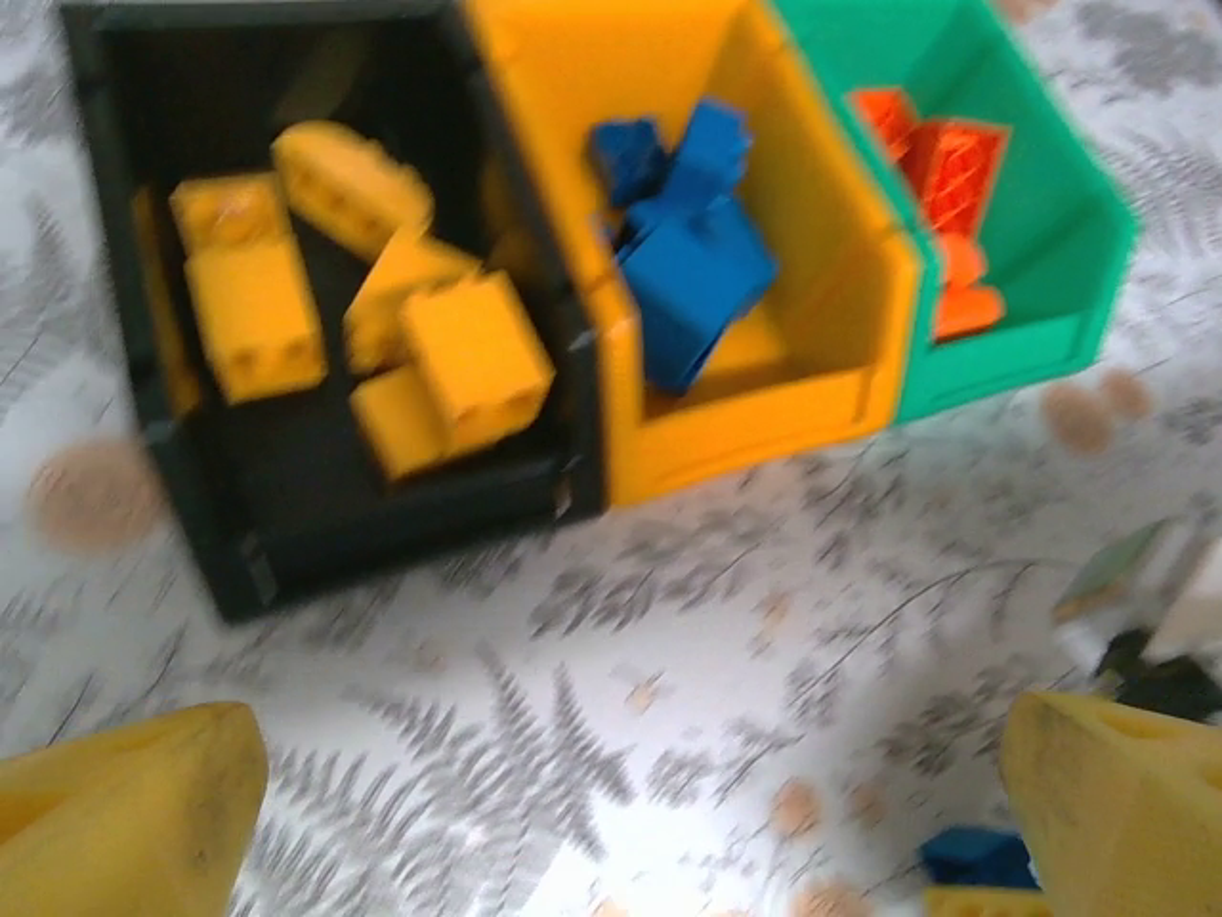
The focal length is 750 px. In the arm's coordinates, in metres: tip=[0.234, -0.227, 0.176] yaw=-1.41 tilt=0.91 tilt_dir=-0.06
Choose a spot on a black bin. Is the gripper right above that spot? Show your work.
Black bin: pixel (231, 554)
Going straight down, the gripper lands at: (489, 773)
Error right in the picture ≈ -0.077 m
Error up in the picture ≈ 0.052 m
Picture right, in the arm's axes = (cos(yaw), sin(yaw)) = (cos(-1.41), sin(-1.41)) = (0.160, -0.987)
Picture up, in the arm's axes = (-sin(yaw), cos(yaw)) = (0.987, 0.160)
Move = error right × picture right + error up × picture up = -0.077 × (0.160, -0.987) + 0.052 × (0.987, 0.160) = (0.039, 0.084) m
Goal = tip + move = (0.234, -0.227) + (0.039, 0.084) = (0.273, -0.143) m
Distance to move = √(0.039² + 0.084²) = 0.093 m
Lined up (within 0.02 m)? 0.093 ≥ 0.02, so no
